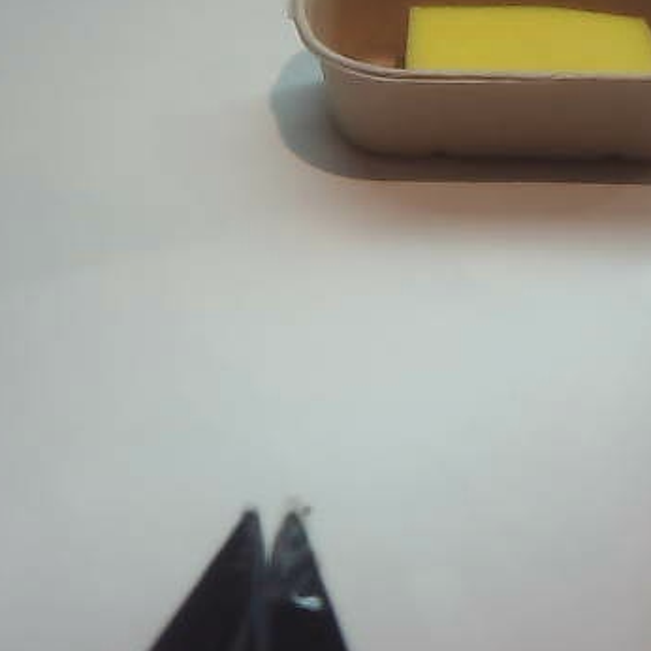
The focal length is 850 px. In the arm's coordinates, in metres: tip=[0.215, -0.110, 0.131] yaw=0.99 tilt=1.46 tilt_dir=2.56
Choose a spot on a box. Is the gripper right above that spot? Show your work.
Box: pixel (529, 113)
Spot straight below the gripper: below the image
Gap right in the image ~ 0.071 m
Gap up in the image ~ 0.220 m
Image right, in the arm's axes = (cos(yaw), sin(yaw)) = (cos(0.99), sin(0.99)) = (0.549, 0.836)
Image up, in the arm's axes = (-sin(yaw), cos(yaw)) = (-0.836, 0.549)
Move = gap right * image right + gap up * image up = 0.071 * (0.549, 0.836) + 0.220 * (-0.836, 0.549) = (-0.145, 0.180) m
Target = tip + move = (0.215, -0.110) + (-0.145, 0.180) = (0.070, 0.070) m
Distance to move = sqrt((-0.145)**2 + 0.180**2) = 0.231 m
Lined up (within 0.02 m)? 0.231 >= 0.02, so no
